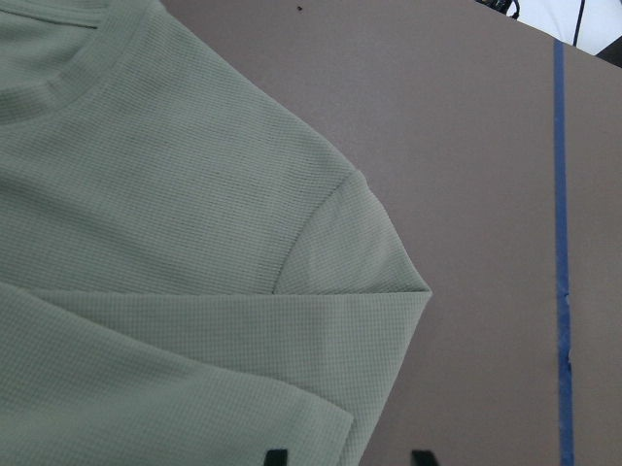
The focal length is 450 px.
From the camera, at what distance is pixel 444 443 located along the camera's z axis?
0.241 meters

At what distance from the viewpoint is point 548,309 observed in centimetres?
29.0

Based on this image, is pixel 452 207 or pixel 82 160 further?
pixel 452 207

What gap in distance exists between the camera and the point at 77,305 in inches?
8.07

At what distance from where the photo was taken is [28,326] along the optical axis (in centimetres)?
19.7

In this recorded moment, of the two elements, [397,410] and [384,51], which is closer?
[397,410]

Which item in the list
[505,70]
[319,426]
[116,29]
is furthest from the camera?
[505,70]

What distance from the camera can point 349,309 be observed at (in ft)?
0.807

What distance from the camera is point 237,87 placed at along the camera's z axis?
0.267m

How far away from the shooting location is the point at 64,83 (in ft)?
0.772

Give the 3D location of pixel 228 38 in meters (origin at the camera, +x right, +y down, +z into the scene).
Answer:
(-0.051, -0.119, 0.277)

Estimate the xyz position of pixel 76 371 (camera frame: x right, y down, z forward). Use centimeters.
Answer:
(-10.4, 6.2, 19.8)

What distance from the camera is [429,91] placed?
316 mm

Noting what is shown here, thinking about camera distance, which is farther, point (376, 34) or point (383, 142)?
point (376, 34)

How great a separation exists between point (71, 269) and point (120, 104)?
92mm

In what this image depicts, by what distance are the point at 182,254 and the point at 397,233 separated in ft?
0.414

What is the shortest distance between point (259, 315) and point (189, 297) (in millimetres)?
36

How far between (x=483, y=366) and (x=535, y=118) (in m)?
0.195

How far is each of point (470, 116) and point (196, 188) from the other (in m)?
0.202

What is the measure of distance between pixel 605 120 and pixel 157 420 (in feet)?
1.289

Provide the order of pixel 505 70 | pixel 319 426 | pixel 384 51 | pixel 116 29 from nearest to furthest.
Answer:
pixel 319 426 → pixel 116 29 → pixel 384 51 → pixel 505 70

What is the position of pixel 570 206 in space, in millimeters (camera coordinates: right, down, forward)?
(187, -18, 325)

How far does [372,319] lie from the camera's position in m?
0.249
